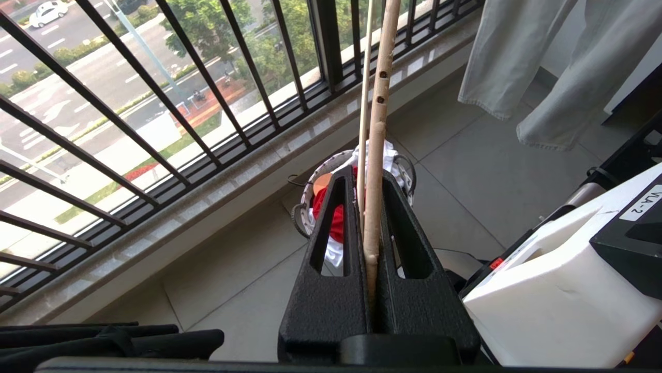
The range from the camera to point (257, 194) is 1.41 meters.
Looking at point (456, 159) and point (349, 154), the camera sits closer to point (349, 154).
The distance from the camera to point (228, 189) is 1.28 meters.
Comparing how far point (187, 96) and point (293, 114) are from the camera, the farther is point (293, 114).
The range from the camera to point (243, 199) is 1.38 meters.
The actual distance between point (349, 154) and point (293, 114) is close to 0.29 meters.
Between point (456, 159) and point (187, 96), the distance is 1.14 meters.
